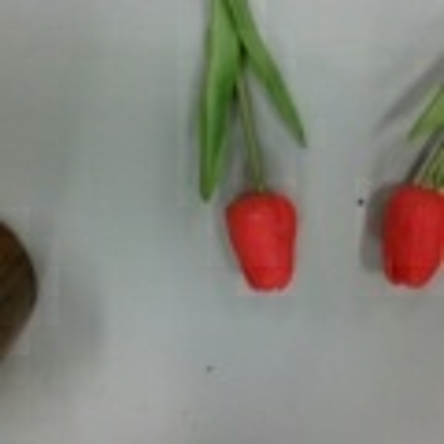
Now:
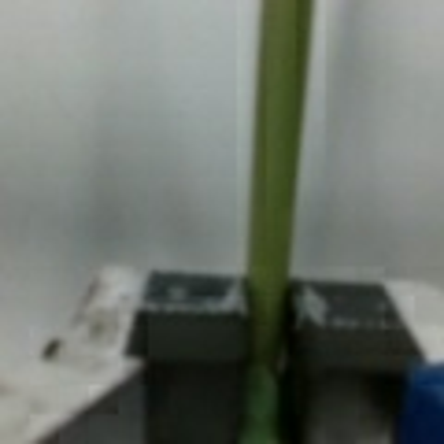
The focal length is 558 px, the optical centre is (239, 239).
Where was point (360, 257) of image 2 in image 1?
out of view
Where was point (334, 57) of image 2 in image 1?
out of view
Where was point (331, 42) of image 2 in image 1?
out of view
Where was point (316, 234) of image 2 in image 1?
out of view
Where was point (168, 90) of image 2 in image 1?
out of view
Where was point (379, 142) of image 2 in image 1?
out of view
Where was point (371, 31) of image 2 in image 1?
out of view
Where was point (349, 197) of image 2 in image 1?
out of view
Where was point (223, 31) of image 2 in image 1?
out of view
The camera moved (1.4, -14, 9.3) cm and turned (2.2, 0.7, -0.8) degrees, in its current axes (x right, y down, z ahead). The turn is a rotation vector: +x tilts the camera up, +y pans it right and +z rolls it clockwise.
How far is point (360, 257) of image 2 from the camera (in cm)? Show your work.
Same point in image 1: out of view, so can't triangulate
Estimated depth ~ 13.7 cm
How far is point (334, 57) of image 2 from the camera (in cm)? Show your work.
Same point in image 1: out of view, so can't triangulate
Estimated depth ~ 12.5 cm
